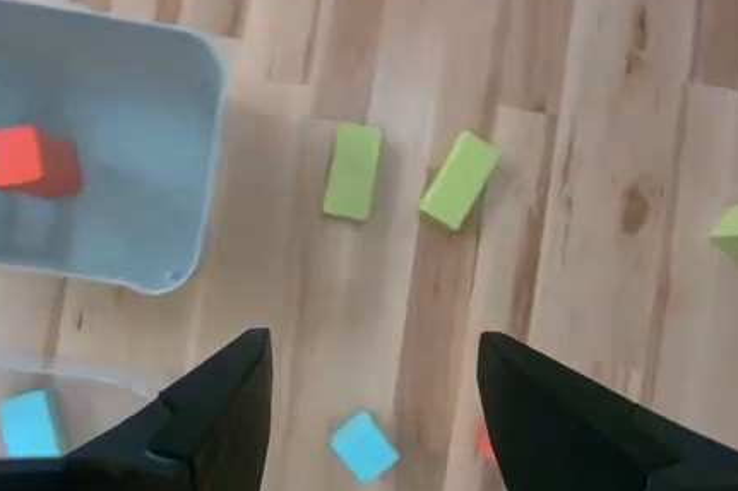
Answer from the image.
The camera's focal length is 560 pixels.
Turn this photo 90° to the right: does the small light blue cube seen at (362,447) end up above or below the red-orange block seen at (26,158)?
below
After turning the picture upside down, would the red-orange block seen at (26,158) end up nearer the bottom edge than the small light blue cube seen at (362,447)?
yes
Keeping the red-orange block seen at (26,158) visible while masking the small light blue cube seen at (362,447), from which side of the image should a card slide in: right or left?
right
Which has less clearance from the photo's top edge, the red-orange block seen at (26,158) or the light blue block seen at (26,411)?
the red-orange block
